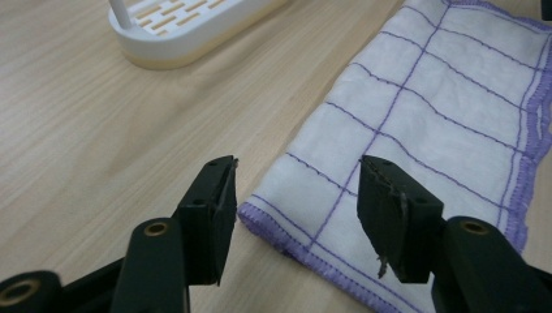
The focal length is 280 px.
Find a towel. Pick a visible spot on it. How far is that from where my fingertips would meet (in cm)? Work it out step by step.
Where the fingertips would meet: pixel (300, 175), depth ≈ 11.4 cm
Towel: pixel (435, 104), depth ≈ 20.0 cm
Forward = object depth - fingertip depth = 20.0 - 11.4 = 8.6 cm
Right of the fingertips ≈ 10.4 cm
Down from the fingertips ≈ -4.4 cm
Straight-line distance = sqrt(forward^2 + right^2 + down^2) = sqrt(8.6^2 + 10.4^2 + (-4.4)^2) = 14.2 cm
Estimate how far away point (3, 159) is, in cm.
15.7
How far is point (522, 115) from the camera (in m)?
0.202
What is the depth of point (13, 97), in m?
0.180
